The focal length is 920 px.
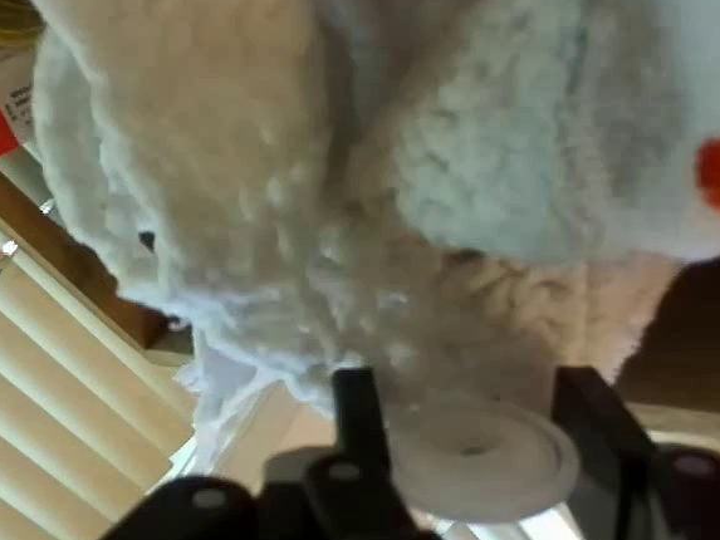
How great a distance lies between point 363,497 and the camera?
0.119 m

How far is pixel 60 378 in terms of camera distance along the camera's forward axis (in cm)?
39.5

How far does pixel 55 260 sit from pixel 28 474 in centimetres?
11.8

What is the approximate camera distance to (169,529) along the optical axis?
109 mm

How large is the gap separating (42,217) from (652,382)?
0.705 ft

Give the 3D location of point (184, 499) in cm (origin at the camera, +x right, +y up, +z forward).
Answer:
(-2.3, -2.9, 11.6)

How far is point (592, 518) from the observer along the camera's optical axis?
0.147m

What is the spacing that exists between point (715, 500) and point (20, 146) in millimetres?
256

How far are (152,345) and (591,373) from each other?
216 millimetres

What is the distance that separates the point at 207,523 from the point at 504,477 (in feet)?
0.187

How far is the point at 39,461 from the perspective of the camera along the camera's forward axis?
15.33 inches

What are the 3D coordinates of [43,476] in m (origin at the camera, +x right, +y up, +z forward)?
(-0.138, -0.090, 0.392)

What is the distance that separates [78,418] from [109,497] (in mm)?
44

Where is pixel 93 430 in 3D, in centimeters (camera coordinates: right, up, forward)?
(-12.1, -7.3, 40.9)

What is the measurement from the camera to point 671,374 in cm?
19.2

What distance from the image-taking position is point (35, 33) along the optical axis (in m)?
0.283

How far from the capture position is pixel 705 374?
0.188 m

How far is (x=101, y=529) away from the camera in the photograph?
1.364 ft
